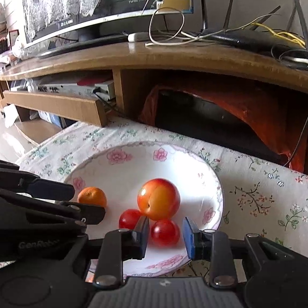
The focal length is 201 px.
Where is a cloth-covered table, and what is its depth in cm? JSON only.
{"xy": [284, 203], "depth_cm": 21.8}
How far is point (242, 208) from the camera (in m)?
0.222
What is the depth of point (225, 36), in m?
0.314
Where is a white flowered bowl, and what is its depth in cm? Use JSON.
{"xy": [123, 173], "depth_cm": 26.1}
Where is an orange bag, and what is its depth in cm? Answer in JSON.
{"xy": [257, 109], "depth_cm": 32.0}
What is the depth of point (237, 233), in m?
0.198
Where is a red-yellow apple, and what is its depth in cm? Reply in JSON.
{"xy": [158, 199], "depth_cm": 19.1}
